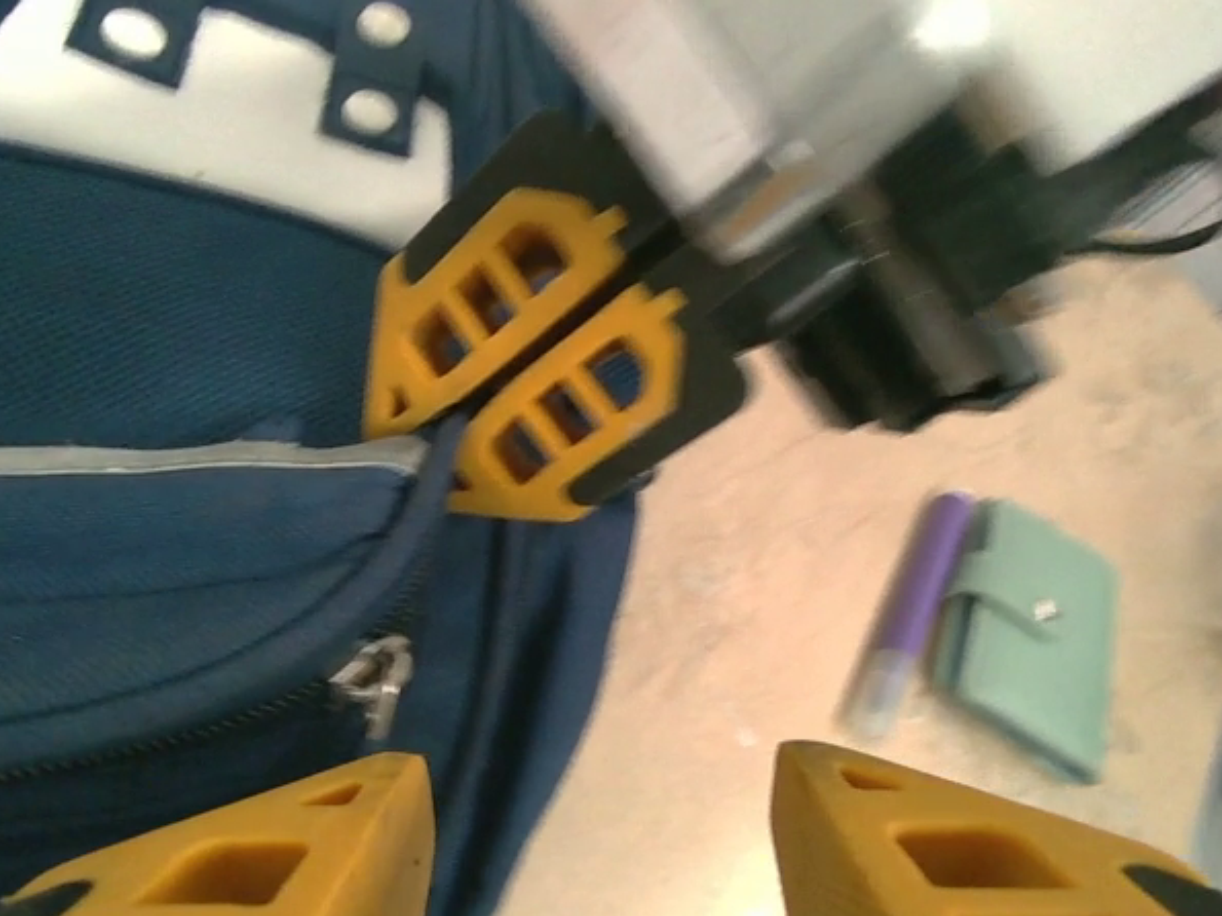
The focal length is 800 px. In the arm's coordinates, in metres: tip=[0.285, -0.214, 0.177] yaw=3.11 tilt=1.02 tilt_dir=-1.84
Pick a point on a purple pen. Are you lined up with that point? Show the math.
Purple pen: at (910, 608)
Going straight down, the gripper lands at: (386, 873)
Gap right in the image: about 0.196 m
Gap up in the image: about 0.104 m
Image right, in the arm's axes = (cos(yaw), sin(yaw)) = (cos(3.11), sin(3.11)) = (-1.000, 0.032)
Image up, in the arm's axes = (-sin(yaw), cos(yaw)) = (-0.032, -1.000)
Move = gap right * image right + gap up * image up = 0.196 * (-1.000, 0.032) + 0.104 * (-0.032, -1.000) = (-0.199, -0.098) m
New position = tip + move = (0.285, -0.214) + (-0.199, -0.098) = (0.086, -0.312) m
Distance to move = sqrt((-0.199)^2 + (-0.098)^2) = 0.222 m
Lined up (within 0.02 m)? 0.222 >= 0.02, so no
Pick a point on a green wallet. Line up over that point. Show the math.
Green wallet: at (1027, 641)
Going straight down, the gripper lands at: (386, 873)
Gap right in the image: about 0.249 m
Gap up in the image: about 0.096 m
Image right, in the arm's axes = (cos(yaw), sin(yaw)) = (cos(3.11), sin(3.11)) = (-1.000, 0.032)
Image up, in the arm's axes = (-sin(yaw), cos(yaw)) = (-0.032, -1.000)
Move = gap right * image right + gap up * image up = 0.249 * (-1.000, 0.032) + 0.096 * (-0.032, -1.000) = (-0.252, -0.088) m
New position = tip + move = (0.285, -0.214) + (-0.252, -0.088) = (0.033, -0.302) m
Distance to move = sqrt((-0.252)^2 + (-0.088)^2) = 0.267 m
Lined up to begin with (within 0.02 m)? 0.267 >= 0.02, so no
